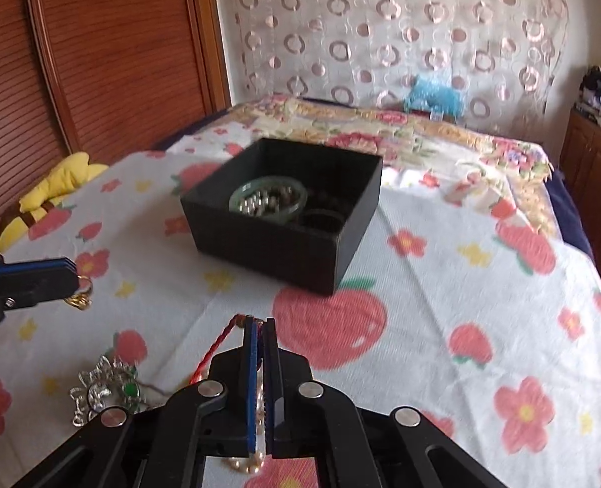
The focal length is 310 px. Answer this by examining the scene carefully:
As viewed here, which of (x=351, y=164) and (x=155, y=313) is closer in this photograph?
(x=155, y=313)

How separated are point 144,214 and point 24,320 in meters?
0.177

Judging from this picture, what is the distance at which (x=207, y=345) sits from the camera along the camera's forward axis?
19.1 centimetres

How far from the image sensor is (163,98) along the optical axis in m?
1.029

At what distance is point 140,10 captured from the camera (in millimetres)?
763

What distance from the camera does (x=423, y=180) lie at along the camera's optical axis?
869mm

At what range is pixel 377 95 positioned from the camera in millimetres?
1858

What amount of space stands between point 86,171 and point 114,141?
1.304 ft

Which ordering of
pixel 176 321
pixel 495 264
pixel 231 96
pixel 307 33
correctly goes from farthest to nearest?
pixel 231 96 → pixel 307 33 → pixel 495 264 → pixel 176 321

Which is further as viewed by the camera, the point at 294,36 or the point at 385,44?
the point at 294,36

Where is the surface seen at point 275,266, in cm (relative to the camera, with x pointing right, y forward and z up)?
(-1.8, 22.3, -1.6)

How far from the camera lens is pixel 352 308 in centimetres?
21.3

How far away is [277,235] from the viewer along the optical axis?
7.88 inches

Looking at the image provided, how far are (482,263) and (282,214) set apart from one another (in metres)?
0.182

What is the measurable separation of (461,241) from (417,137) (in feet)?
3.289

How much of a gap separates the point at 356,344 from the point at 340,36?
2.056 meters

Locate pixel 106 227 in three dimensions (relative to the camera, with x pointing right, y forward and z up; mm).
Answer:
(-214, 295, 19)

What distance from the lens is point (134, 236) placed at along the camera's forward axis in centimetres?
28.2

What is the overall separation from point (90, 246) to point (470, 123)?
6.860 ft

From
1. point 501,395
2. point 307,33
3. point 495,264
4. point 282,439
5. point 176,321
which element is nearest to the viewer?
point 282,439

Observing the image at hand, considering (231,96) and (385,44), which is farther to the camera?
(231,96)

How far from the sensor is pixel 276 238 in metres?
0.202

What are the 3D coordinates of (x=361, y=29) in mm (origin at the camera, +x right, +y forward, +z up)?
(431, 1589, 1354)
